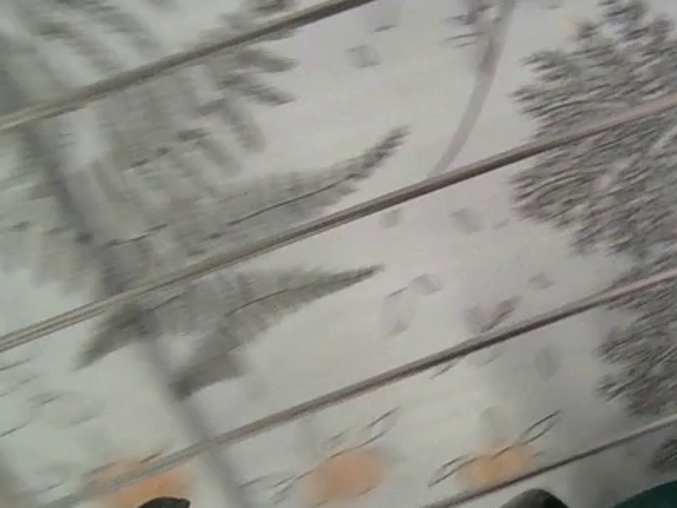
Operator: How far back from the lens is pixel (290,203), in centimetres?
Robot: It's 14.2 cm away.
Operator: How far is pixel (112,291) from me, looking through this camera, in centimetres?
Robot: Estimated at 14.9 cm.
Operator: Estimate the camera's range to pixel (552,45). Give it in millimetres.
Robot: Roughly 131 mm.
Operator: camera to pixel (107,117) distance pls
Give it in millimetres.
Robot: Depth: 137 mm.
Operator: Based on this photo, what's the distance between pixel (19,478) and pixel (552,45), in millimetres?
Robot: My estimate is 141 mm.
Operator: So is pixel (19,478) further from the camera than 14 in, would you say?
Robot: no
